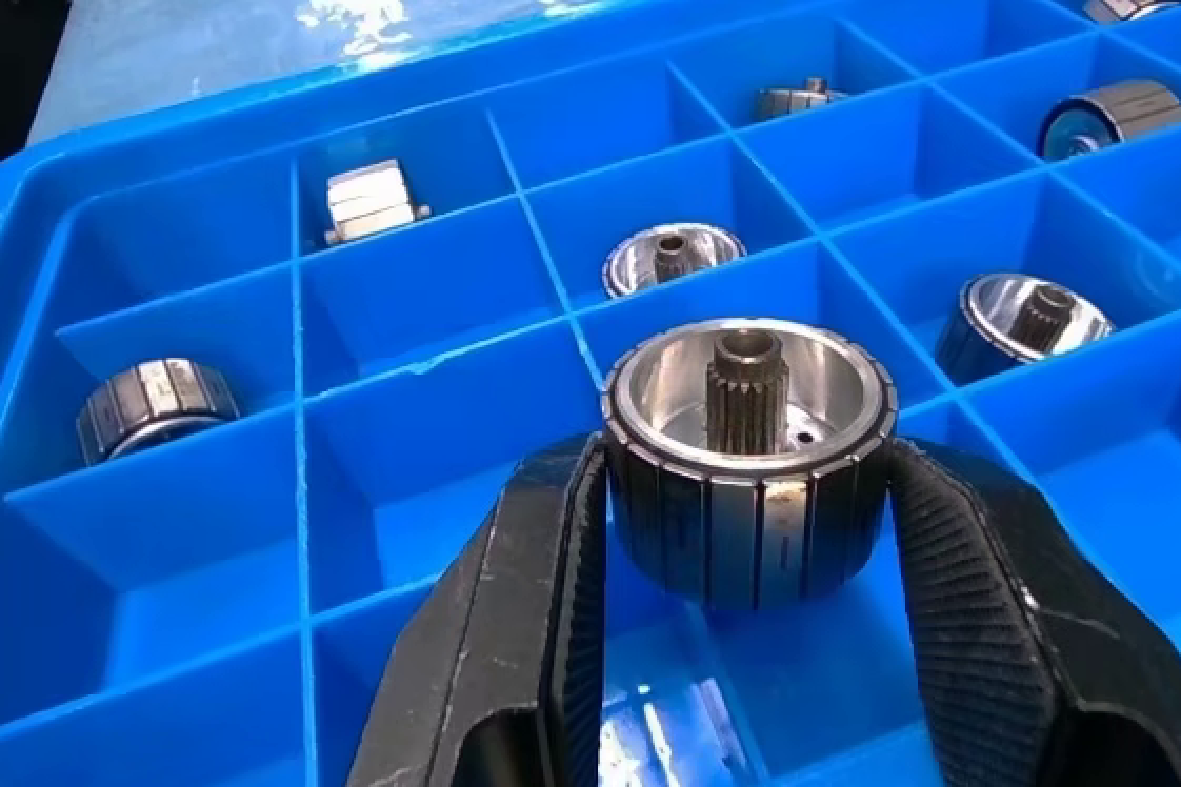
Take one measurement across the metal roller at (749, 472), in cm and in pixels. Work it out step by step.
Actual size ~ 3.4 cm
Endpoints: (749, 320), (749, 609)
Size in pixels = 609 - 320 = 289 px
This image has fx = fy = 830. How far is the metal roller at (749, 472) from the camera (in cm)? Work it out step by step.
Distance = focal length * actual size / size in pixels = 830 * 3.4 / 289 = 9.8 cm
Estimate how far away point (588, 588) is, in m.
0.075
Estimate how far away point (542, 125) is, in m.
0.209
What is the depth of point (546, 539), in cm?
7.3
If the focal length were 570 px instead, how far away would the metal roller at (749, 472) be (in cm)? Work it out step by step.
Distance = focal length * actual size / size in pixels = 570 * 3.4 / 289 = 6.7 cm
